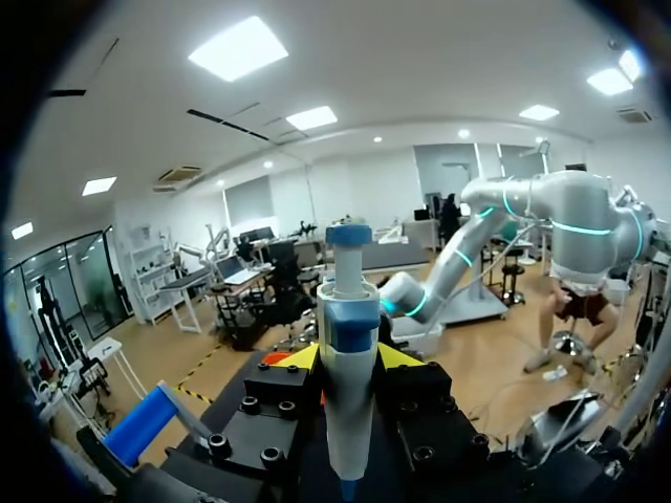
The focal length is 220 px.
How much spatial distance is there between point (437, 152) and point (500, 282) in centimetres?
348.2

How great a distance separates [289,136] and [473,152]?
4.28 m

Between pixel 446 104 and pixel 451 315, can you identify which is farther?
pixel 446 104

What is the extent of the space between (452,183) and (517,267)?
3.28 metres

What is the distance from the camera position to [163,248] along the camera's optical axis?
11.723 feet

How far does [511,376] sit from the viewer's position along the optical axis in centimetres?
116.1

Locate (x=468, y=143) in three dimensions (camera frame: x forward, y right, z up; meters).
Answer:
(4.240, 2.926, 2.894)

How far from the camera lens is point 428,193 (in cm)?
483.2

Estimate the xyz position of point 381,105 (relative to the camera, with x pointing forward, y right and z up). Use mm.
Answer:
(2497, 471, 2177)

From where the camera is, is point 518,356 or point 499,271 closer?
point 518,356

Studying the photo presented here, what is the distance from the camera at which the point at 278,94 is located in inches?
70.31

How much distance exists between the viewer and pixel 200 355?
6.742ft

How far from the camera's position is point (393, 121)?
3.10m

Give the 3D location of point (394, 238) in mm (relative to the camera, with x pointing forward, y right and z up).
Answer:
(2844, 621, 314)

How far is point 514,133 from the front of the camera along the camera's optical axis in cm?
306.3

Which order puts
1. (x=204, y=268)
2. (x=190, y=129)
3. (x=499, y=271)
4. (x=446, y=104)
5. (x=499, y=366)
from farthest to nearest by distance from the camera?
1. (x=204, y=268)
2. (x=499, y=271)
3. (x=446, y=104)
4. (x=190, y=129)
5. (x=499, y=366)

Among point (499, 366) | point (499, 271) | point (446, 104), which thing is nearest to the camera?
point (499, 366)

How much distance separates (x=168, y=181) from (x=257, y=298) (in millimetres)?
3042

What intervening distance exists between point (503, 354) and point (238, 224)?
20.917 feet

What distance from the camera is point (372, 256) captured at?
2180mm

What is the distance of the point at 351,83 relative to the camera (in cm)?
182.5

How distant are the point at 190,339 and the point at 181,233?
3.05 metres

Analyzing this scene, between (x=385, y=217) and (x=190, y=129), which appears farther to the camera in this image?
(x=385, y=217)
